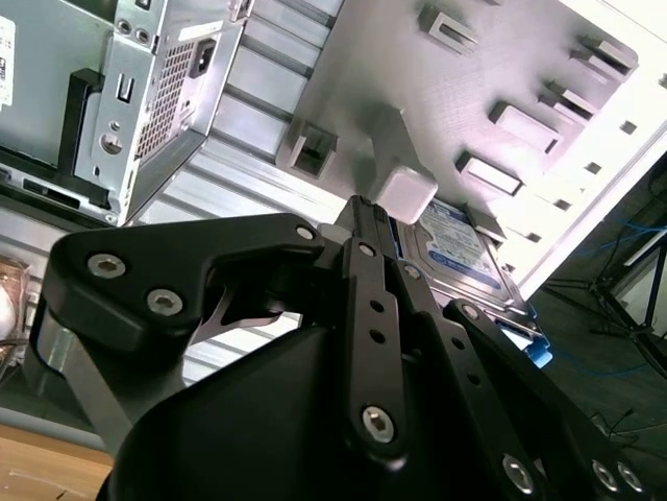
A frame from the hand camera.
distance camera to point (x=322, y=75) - 0.321 metres
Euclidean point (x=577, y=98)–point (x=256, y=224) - 0.295 metres
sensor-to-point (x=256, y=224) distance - 0.109 metres
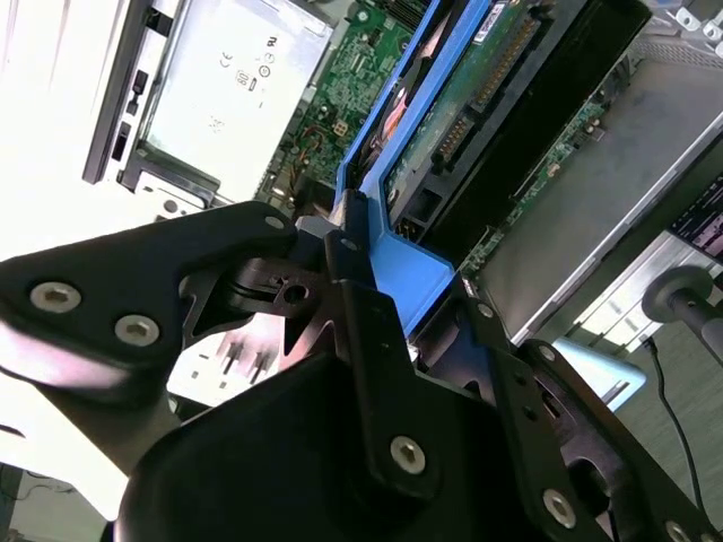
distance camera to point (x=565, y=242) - 0.372 metres
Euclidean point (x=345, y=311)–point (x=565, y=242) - 0.334 metres
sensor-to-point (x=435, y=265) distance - 0.128 metres
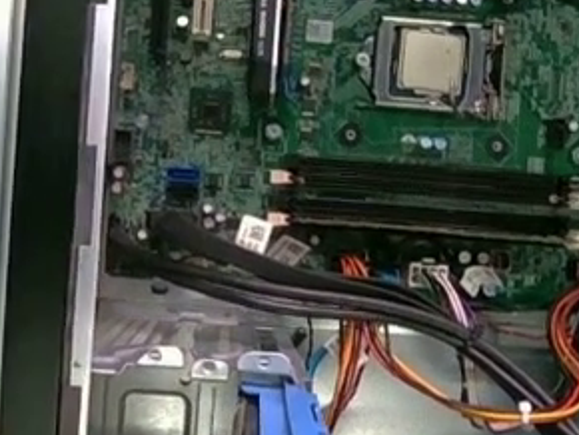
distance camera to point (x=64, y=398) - 0.241 metres
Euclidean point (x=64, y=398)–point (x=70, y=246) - 0.048 metres
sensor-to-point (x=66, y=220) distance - 0.238 metres
